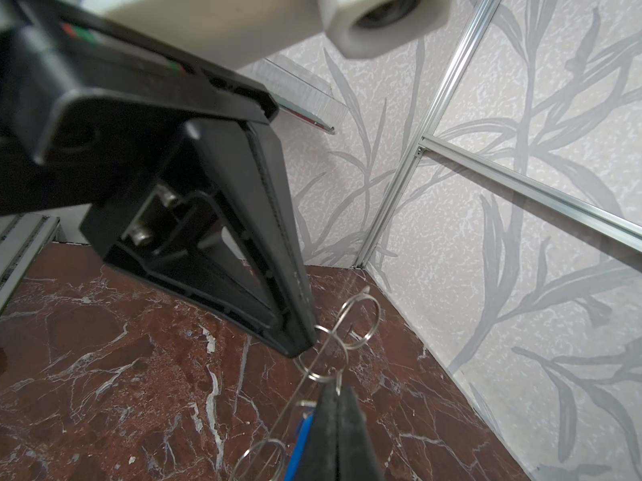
Prompt: Which of point column 456, row 76 and point column 28, row 379 is the camera farther from? Format: JSON
Response: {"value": "point column 456, row 76"}

Prompt: how much farther is point column 567, row 154 compared to point column 231, row 171
Answer in millimeters. Format: JSON
Response: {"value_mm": 393}

Prompt: Point column 456, row 76 to point column 300, row 148, how far? Answer in millimeters. Format: JSON
Response: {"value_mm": 433}

Prompt: distance from camera to point column 104, row 307? Answer in millimeters. Format: JSON
Response: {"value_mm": 411}

Prompt: how far away is point column 300, row 148 from the camera in this shot
Answer in millimeters. Format: JSON
Response: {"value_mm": 641}

